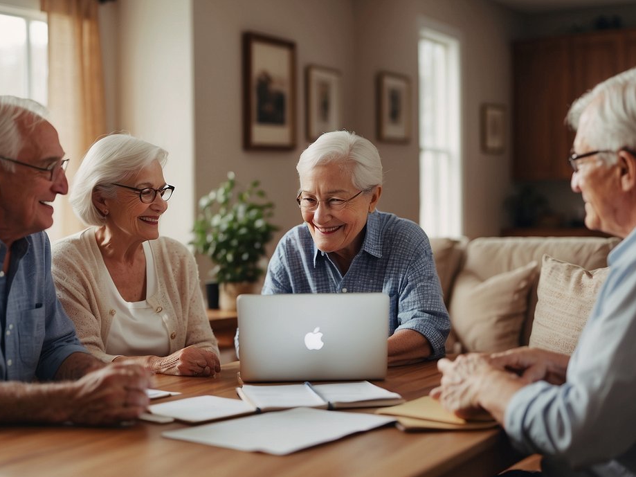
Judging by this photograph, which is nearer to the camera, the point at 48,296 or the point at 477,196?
the point at 48,296

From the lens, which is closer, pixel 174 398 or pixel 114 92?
pixel 174 398

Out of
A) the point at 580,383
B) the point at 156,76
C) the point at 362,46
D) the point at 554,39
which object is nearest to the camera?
the point at 580,383

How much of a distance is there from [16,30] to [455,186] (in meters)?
3.69

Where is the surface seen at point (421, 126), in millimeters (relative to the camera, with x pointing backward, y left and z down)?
(-6399, -813, -878)

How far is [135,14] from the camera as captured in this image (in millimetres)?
4610

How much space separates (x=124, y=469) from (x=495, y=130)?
637 cm

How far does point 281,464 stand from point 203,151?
3475 mm

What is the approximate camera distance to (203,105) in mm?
4540

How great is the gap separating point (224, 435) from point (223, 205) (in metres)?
2.70

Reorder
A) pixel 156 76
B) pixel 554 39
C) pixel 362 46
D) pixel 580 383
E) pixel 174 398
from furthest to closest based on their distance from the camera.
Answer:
pixel 554 39 → pixel 362 46 → pixel 156 76 → pixel 174 398 → pixel 580 383

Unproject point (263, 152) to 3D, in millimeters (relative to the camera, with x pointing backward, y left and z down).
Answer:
(-5000, 333, -524)

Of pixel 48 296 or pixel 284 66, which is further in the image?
pixel 284 66

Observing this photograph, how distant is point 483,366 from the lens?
1478mm

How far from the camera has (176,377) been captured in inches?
76.6

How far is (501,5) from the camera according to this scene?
23.9 feet

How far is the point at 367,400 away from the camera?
5.26 feet

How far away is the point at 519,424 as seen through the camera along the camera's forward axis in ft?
4.30

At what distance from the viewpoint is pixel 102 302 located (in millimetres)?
2195

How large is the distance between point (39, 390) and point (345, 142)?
1160 millimetres

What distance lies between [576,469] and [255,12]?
13.5ft

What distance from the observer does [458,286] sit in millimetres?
3601

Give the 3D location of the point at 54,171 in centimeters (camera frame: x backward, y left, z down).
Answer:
(-174, 56, -14)
